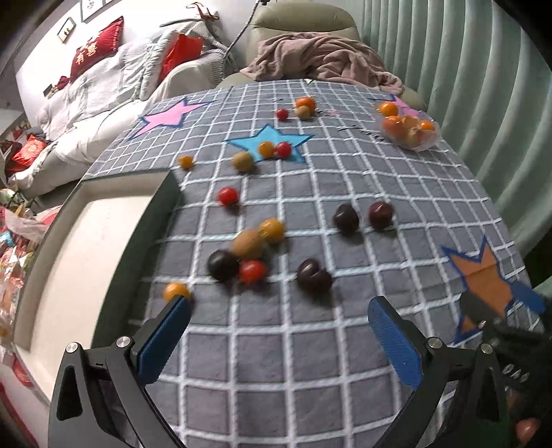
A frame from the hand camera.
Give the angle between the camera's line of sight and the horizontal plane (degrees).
About 52 degrees.
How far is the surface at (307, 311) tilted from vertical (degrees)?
About 90 degrees.
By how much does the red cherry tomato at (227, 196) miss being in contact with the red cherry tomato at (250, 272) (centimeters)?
About 7.1 centimeters.
